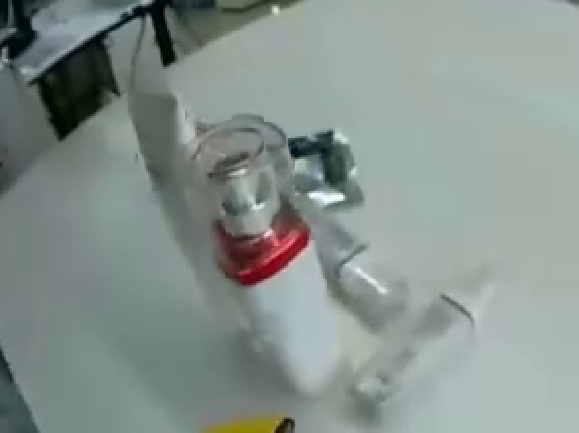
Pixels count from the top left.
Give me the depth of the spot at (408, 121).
around 43.4 centimetres

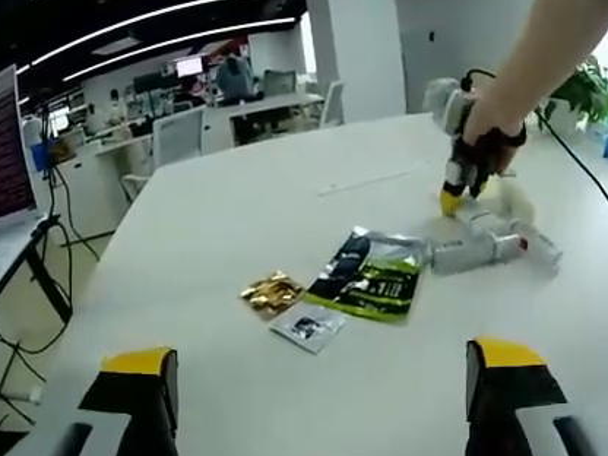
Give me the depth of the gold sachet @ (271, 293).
around 36.1 centimetres

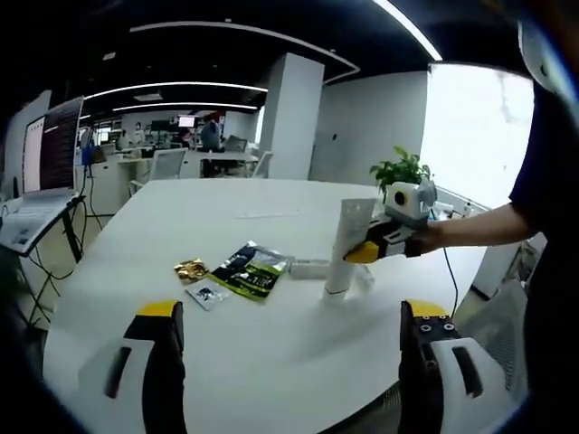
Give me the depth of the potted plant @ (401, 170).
around 89.5 centimetres

